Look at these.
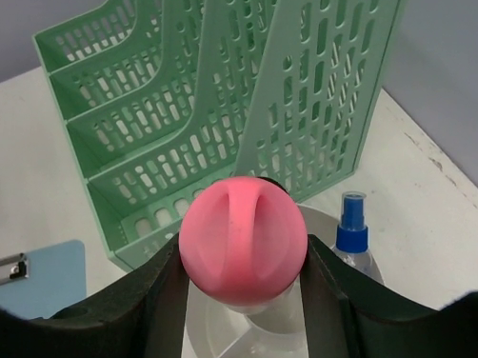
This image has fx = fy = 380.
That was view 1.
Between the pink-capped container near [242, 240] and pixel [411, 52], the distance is 379 millimetres.
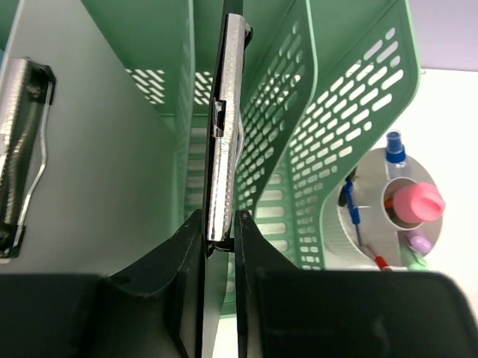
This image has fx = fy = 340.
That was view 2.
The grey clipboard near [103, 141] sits 241 millimetres from the camera.
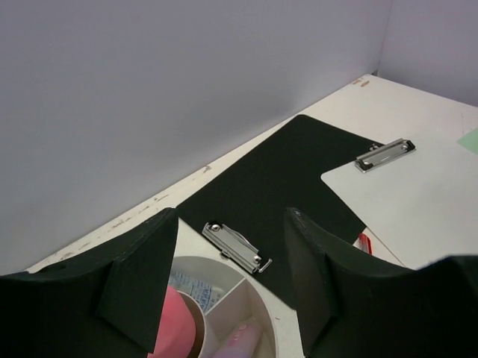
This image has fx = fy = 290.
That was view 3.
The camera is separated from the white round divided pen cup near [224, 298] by 211 millimetres.
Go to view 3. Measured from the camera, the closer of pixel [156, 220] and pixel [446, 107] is pixel [156, 220].
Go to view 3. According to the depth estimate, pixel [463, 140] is 454 millimetres from the camera.
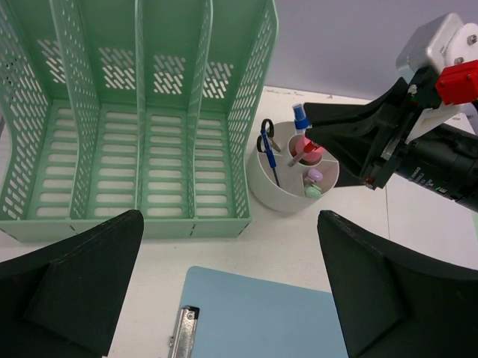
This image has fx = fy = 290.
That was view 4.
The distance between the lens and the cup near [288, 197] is 467 millimetres.
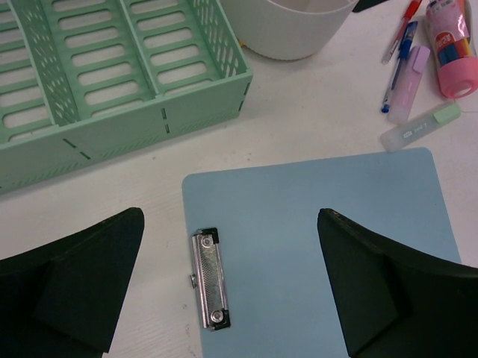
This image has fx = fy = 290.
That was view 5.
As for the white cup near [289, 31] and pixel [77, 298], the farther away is the white cup near [289, 31].
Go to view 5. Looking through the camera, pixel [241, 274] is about 298 millimetres away.
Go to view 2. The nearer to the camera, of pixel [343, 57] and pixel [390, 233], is pixel [343, 57].
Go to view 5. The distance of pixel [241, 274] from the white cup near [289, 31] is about 248 millimetres.
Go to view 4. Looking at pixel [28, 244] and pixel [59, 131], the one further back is pixel [59, 131].
